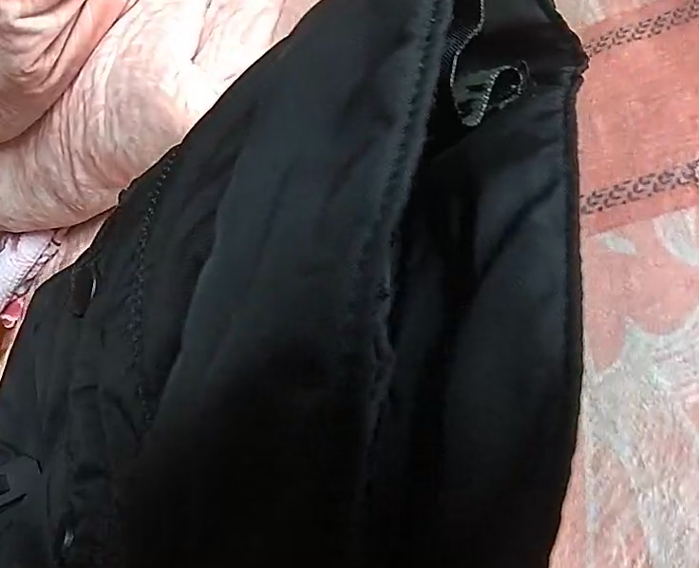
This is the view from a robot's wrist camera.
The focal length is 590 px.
Give the depth of the point at 125,178 relative to the camera. Measure in centimeters. -> 67.3 centimetres
Identify whichever of the point at 61,226 and the point at 85,44 lies farther from the camera. -> The point at 61,226
From this vantage point, how far off is the point at 371,98? Measure in centimeters. -> 9.9 centimetres
Depth reading at the point at 557,42? Measure in centimeters. -> 12.6 centimetres
What depth would a depth sensor at the camera report for the point at 337,229? Measure in centimeters. -> 9.3 centimetres
